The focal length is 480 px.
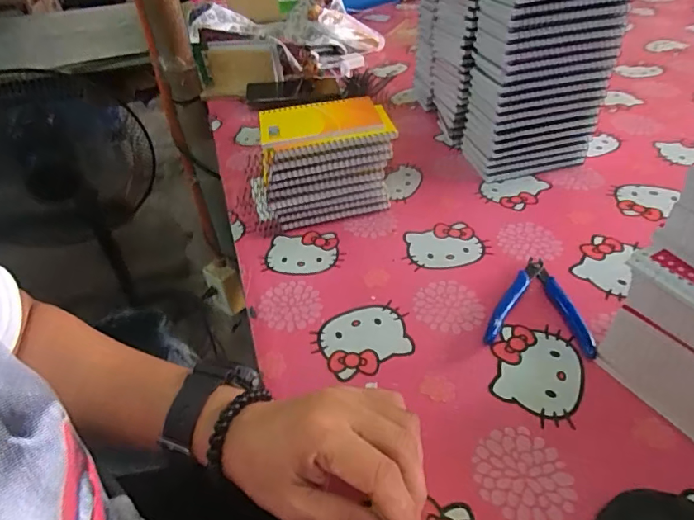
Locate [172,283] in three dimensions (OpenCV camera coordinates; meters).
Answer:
(-0.697, 0.094, 1.913)

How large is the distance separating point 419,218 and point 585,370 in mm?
245

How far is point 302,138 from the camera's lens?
0.498 meters

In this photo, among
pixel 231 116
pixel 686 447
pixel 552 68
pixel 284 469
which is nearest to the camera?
pixel 284 469

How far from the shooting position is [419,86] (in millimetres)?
823

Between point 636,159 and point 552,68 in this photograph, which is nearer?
point 552,68

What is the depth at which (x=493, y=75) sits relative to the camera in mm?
539

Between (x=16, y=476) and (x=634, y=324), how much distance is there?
0.369 meters

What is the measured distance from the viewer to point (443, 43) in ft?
2.107

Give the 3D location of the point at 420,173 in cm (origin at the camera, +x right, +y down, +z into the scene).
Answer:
(9.8, -11.4, 63.5)

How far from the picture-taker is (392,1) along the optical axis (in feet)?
4.343

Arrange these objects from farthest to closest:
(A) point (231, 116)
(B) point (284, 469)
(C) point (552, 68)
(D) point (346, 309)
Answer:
(A) point (231, 116) > (C) point (552, 68) > (D) point (346, 309) > (B) point (284, 469)

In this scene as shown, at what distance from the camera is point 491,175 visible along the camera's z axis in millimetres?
603

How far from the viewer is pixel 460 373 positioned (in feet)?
1.278

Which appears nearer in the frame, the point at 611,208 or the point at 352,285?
the point at 352,285

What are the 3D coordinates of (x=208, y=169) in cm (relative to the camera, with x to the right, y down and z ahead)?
(-27.5, -18.0, 95.3)

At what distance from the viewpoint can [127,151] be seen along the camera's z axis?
1868 millimetres

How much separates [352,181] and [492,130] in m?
0.181

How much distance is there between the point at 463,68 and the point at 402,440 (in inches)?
20.66

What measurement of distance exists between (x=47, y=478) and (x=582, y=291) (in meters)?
0.434

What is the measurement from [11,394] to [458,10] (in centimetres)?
60.0

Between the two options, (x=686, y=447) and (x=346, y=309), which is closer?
(x=686, y=447)

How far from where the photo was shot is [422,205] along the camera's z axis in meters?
0.578
